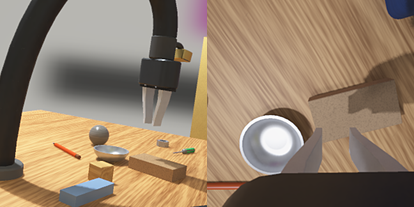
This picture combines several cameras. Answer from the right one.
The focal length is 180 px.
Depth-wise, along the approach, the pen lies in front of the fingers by 9.6 centimeters.
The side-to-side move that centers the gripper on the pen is 17.8 centimeters to the left.
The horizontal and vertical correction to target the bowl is 8.9 centimeters to the left and 4.8 centimeters down.
